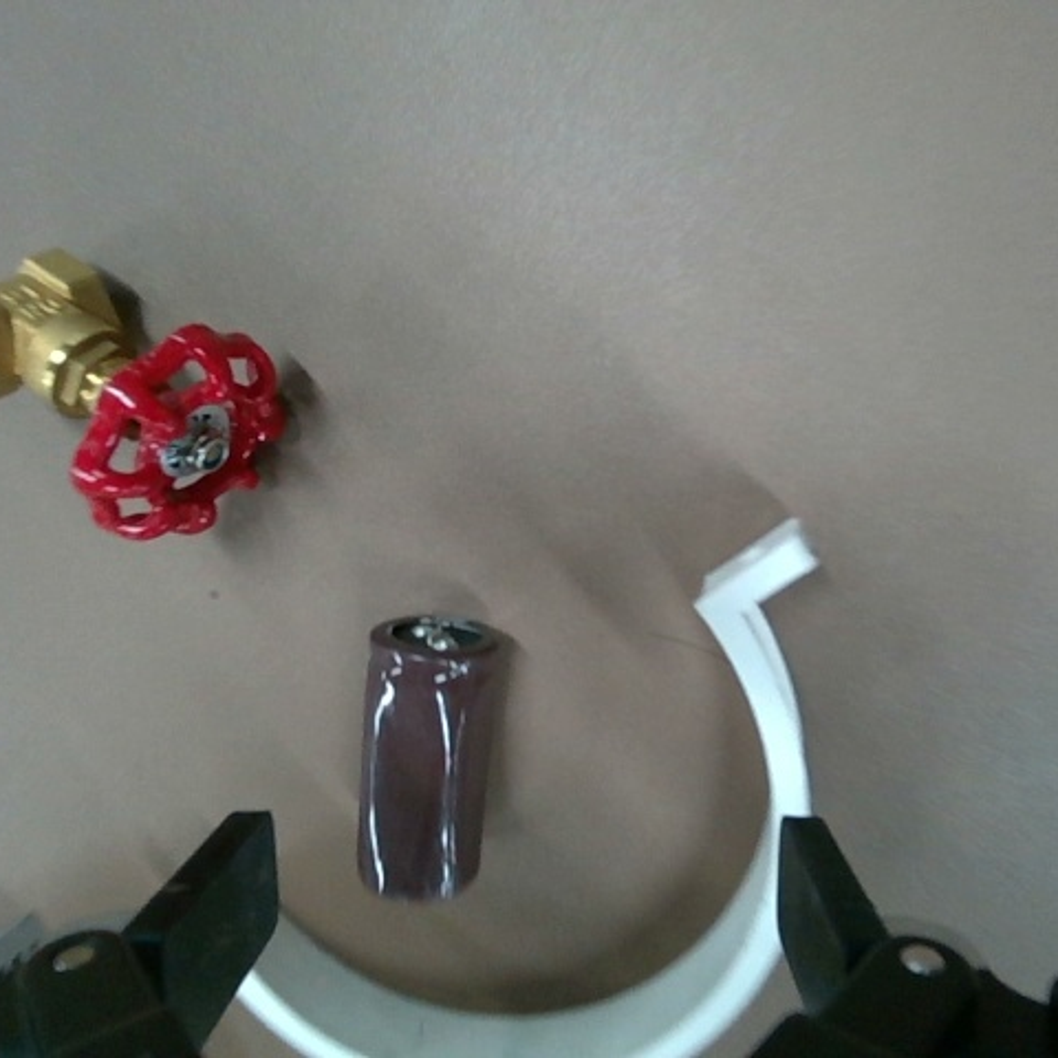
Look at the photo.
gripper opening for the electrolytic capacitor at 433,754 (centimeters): 3.0
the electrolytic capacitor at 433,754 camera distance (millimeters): 193
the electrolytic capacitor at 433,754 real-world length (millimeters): 66
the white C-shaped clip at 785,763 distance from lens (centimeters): 17.9
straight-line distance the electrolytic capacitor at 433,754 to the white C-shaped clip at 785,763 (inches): 3.1
